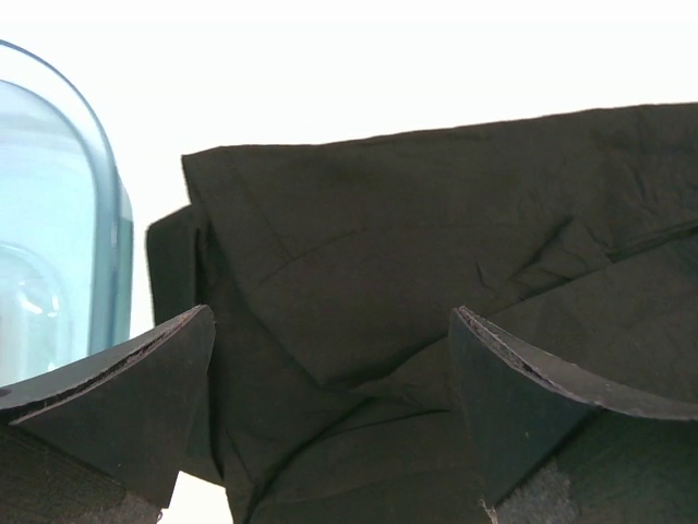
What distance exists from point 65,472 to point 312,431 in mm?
201

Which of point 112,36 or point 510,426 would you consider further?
point 112,36

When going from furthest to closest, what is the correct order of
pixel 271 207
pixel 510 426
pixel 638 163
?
pixel 638 163 → pixel 271 207 → pixel 510 426

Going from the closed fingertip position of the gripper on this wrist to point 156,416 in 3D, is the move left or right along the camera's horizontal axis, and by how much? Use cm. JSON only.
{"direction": "left", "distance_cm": 4.2}

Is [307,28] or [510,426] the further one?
[307,28]

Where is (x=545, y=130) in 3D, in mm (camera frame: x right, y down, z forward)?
(135, -92, 288)

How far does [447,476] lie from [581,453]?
0.749ft

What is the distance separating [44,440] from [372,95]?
0.268 m

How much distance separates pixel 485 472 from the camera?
11.1 cm

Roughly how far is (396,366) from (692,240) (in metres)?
0.218

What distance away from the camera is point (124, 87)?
0.897 feet

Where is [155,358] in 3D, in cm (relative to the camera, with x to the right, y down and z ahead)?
(-4.7, 2.2, 10.4)

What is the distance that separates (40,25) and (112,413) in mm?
301

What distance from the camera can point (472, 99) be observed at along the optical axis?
0.949 ft

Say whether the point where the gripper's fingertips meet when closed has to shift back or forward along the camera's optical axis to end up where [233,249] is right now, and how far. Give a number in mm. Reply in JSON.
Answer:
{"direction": "forward", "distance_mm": 97}

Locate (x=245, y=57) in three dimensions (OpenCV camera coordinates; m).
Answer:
(-0.066, -0.138, 0.280)

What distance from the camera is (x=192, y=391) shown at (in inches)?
5.05

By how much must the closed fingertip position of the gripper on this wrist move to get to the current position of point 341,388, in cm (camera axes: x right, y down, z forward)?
(0.2, 5.5, 10.7)

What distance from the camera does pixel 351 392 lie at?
0.843 feet

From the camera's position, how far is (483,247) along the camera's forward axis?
273mm

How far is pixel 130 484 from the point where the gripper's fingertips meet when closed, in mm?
77

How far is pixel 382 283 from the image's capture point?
0.861 ft

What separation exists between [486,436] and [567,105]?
26.7 cm

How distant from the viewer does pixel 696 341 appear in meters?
0.285

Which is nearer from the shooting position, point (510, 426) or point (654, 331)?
point (510, 426)

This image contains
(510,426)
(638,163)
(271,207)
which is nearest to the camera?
(510,426)

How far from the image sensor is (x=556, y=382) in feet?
0.270
